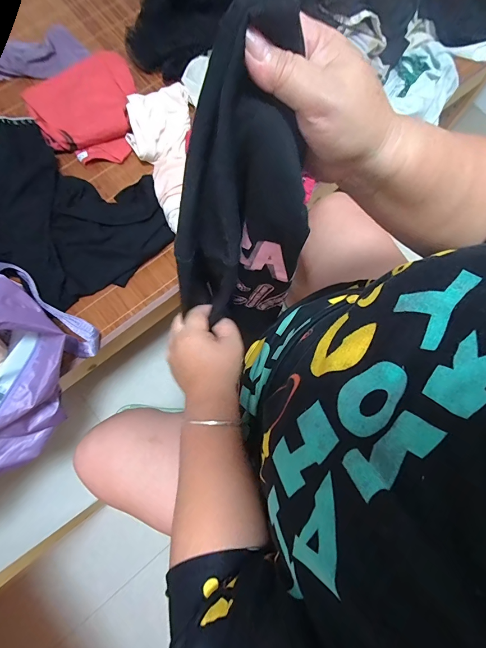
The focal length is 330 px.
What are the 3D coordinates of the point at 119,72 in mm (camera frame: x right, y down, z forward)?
(-290, -592, 773)

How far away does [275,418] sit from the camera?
0.243 meters

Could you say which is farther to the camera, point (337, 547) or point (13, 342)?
point (13, 342)

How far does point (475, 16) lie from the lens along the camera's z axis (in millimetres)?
805

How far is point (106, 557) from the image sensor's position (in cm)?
104.4

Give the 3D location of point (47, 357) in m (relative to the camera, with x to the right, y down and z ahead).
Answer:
(-0.325, 0.056, 0.546)

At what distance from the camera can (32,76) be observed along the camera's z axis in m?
0.808

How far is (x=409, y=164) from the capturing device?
0.735 feet

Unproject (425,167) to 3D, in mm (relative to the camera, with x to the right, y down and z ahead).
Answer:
(126, -108, 227)

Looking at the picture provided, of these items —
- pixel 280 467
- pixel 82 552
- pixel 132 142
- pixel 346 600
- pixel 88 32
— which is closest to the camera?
pixel 346 600

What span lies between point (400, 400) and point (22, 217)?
0.761 metres

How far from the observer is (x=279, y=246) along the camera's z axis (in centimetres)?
27.0

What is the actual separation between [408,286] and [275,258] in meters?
0.111

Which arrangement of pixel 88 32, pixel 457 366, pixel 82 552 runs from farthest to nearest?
pixel 82 552, pixel 88 32, pixel 457 366

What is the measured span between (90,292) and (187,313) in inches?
15.49

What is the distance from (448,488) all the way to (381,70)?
92.1cm

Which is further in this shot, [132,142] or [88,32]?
[88,32]

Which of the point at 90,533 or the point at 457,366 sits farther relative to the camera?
the point at 90,533

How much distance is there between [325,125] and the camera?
194mm

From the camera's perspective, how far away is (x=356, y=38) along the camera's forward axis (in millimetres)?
729

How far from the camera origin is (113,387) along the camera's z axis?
1078mm

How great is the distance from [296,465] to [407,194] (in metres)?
0.209

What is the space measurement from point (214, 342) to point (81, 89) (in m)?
0.745
